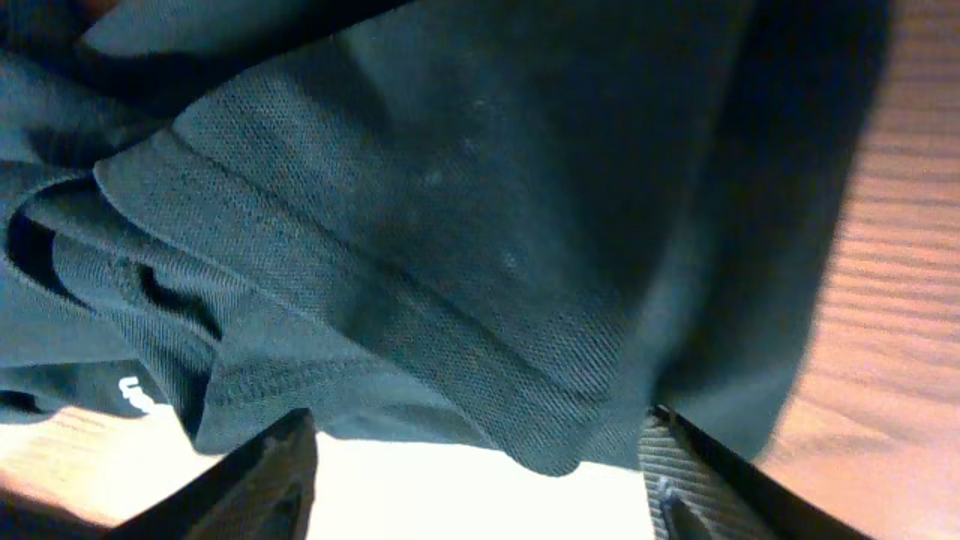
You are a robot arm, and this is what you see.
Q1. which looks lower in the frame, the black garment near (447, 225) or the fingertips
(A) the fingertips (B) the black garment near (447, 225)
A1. (A) the fingertips

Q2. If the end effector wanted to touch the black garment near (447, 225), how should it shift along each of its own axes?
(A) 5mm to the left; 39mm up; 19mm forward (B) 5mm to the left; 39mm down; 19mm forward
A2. (A) 5mm to the left; 39mm up; 19mm forward

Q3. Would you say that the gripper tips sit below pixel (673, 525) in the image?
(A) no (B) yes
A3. (A) no

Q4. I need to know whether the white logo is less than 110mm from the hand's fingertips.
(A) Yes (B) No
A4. (B) No

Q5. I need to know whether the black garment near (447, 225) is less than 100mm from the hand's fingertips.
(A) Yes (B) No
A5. (A) Yes

